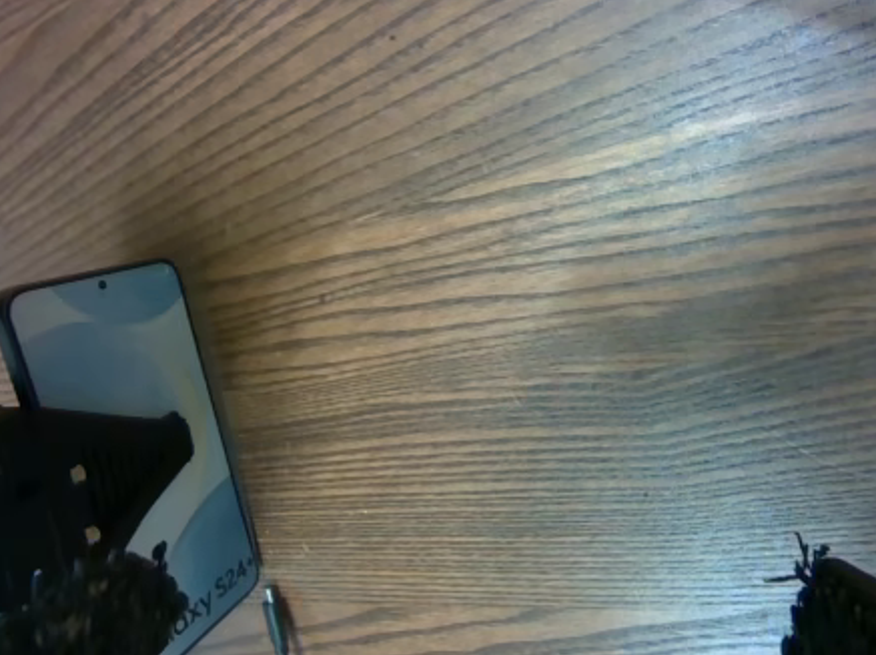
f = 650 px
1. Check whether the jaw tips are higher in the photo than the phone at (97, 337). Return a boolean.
false
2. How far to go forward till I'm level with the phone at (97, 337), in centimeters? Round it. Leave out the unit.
14
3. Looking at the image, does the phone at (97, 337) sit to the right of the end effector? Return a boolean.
false
